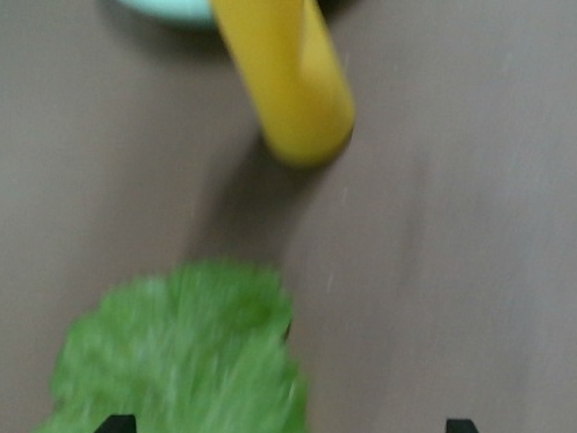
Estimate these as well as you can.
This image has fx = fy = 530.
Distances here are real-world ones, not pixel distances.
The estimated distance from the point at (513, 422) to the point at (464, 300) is 5.1 cm.
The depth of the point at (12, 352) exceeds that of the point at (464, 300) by 4.3 cm.
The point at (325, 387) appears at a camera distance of 21.3 cm.
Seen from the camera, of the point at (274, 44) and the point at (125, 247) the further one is the point at (125, 247).
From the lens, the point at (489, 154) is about 23.8 cm away.
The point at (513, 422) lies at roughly 18.9 cm from the camera.
